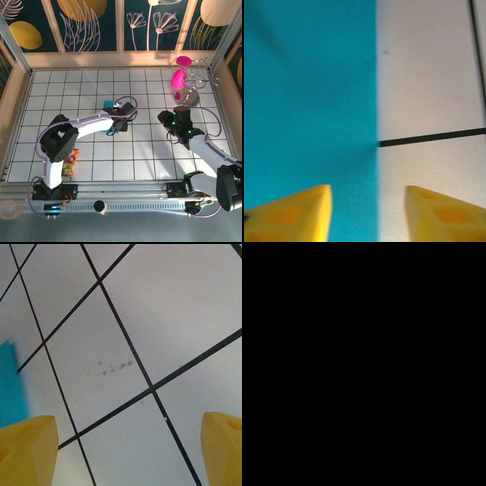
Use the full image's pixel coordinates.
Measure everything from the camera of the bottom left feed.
How far is the paper seen at (1, 383) in front of your fingers, counting only the gripper's forward direction? (in m) 0.208 m more.
If I wanted my jaws lined up with the paper seen at (1, 383), how far would I slide sideways? (in m) Best guess: 0.151 m to the left.
